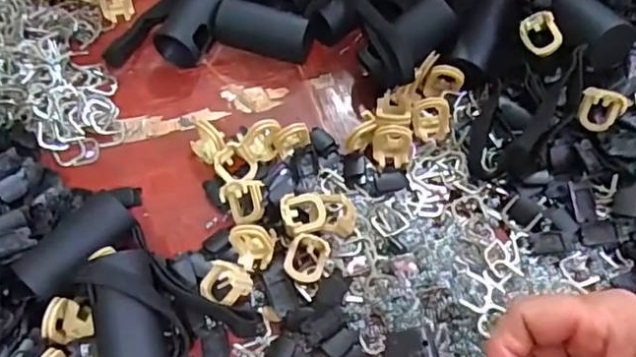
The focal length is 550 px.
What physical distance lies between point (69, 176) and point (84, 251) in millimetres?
63

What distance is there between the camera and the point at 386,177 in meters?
0.32

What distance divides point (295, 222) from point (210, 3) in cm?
16.6

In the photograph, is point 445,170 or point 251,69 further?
point 251,69

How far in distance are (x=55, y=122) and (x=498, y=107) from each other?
0.901ft

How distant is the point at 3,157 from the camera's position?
325 millimetres

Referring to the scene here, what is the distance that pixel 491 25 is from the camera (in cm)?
35.3

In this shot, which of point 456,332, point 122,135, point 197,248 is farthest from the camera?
point 122,135

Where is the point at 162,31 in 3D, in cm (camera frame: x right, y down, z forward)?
(-10.0, -9.4, 35.5)

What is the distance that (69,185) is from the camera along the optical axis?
0.33m

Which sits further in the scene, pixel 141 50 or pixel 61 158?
pixel 141 50

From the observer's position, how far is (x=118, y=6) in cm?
39.4

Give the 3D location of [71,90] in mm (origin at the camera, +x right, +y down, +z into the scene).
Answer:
(-158, -56, 354)

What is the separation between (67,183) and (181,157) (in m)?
0.07

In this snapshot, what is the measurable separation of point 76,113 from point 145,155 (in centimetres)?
5.2

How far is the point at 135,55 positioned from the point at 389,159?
0.622 ft

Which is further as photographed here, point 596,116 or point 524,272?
point 596,116

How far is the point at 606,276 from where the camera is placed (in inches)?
11.94

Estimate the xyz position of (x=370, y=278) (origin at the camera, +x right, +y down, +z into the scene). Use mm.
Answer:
(28, 54, 299)

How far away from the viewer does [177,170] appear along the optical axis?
338 mm

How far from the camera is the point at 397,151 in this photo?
13.14 inches

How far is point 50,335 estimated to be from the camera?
0.27 metres

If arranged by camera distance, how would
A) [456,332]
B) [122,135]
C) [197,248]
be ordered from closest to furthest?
[456,332], [197,248], [122,135]
